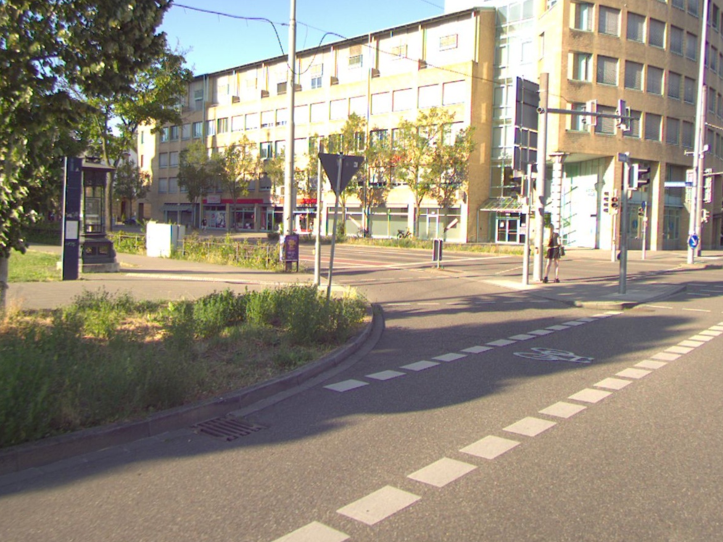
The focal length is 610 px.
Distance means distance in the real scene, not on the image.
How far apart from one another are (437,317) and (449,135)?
46.3 meters

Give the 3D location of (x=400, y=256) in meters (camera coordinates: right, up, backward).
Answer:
(1.83, 0.69, -30.38)

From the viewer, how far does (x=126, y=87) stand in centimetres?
821

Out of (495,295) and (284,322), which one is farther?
(495,295)

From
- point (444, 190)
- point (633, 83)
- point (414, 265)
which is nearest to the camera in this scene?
point (414, 265)

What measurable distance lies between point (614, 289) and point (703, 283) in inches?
164

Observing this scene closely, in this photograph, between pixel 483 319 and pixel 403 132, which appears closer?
pixel 483 319

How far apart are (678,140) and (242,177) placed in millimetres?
40892

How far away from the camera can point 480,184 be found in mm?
55644

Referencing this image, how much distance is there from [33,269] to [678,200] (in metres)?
51.7

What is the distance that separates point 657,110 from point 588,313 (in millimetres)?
43949

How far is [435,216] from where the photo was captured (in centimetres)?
6104

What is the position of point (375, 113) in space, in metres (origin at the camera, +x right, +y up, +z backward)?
(1.30, 14.92, -60.13)

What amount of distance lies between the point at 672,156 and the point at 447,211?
1953 cm

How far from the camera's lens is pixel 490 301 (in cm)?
1416

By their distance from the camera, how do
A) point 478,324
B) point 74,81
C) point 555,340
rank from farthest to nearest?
1. point 478,324
2. point 555,340
3. point 74,81

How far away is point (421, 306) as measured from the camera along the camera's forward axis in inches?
509

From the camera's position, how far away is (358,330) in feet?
29.5

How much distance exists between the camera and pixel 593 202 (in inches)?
1989

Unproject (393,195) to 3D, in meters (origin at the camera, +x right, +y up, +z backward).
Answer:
(2.95, 7.04, -59.26)

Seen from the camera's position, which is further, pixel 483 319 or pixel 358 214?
pixel 358 214

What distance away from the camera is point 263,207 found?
71322 millimetres

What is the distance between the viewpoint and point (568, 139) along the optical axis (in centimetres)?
4525
